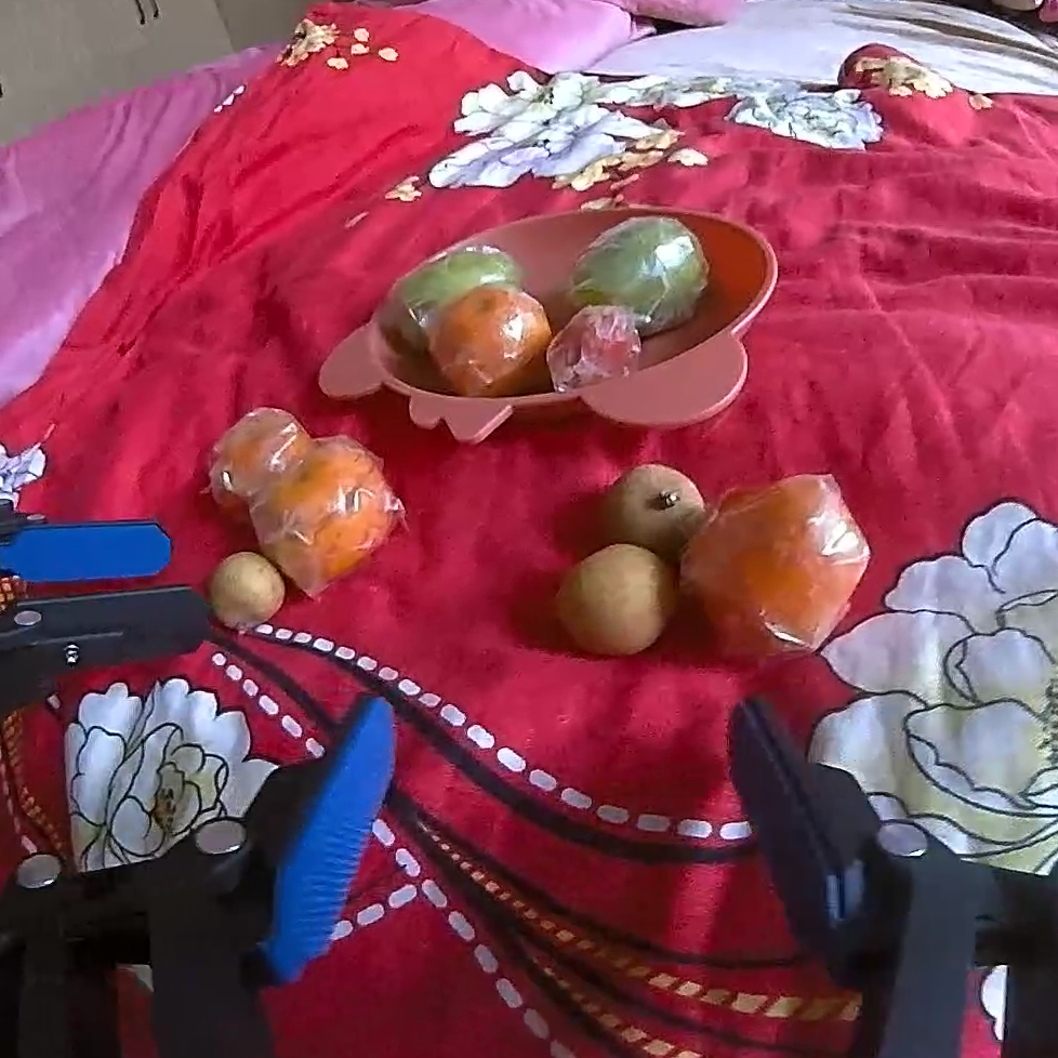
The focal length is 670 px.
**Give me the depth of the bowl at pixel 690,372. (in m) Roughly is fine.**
0.18 m

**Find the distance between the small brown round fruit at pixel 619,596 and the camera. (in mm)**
144 mm

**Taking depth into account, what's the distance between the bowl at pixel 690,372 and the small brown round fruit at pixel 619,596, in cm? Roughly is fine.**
7 cm

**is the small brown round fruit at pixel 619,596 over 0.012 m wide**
yes

